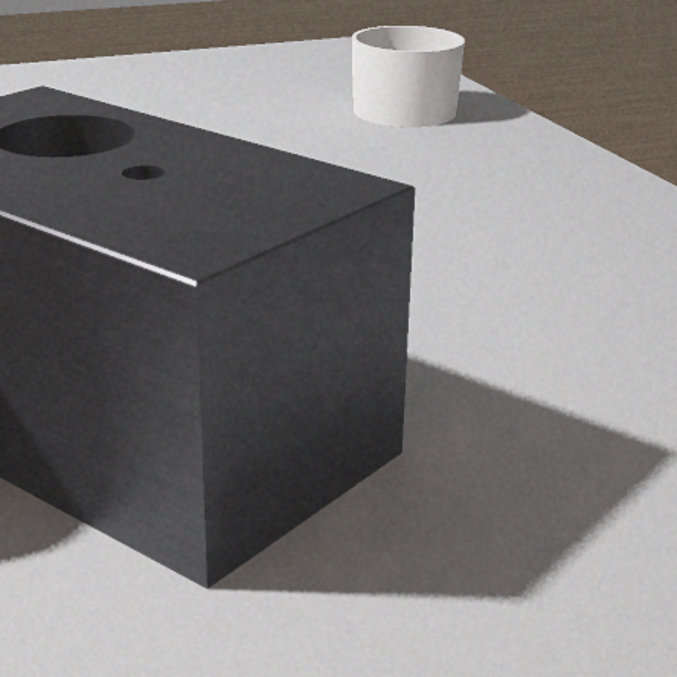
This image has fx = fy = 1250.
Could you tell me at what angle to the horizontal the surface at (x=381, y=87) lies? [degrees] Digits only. 87
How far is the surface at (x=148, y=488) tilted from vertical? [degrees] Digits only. 0
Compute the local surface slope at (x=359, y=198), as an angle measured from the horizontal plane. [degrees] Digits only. 1
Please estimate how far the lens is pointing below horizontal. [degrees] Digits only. 26
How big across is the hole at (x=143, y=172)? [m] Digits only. 0.008
